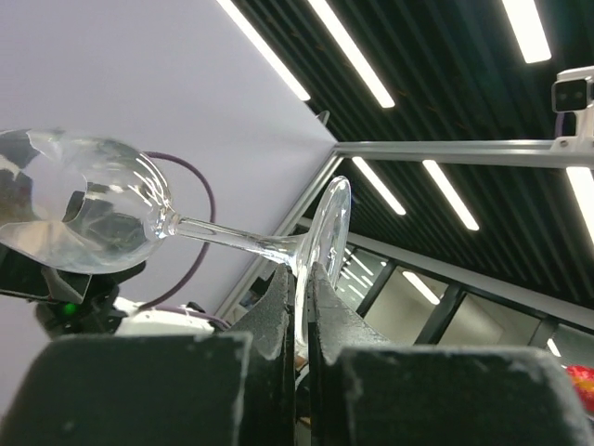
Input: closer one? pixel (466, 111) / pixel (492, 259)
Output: pixel (466, 111)
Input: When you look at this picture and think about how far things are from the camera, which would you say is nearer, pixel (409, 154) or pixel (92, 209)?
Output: pixel (92, 209)
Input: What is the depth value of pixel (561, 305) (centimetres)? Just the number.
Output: 357
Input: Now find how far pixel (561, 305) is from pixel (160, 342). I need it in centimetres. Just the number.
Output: 446
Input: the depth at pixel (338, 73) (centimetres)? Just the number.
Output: 279
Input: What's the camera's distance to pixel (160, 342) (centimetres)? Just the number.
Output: 3
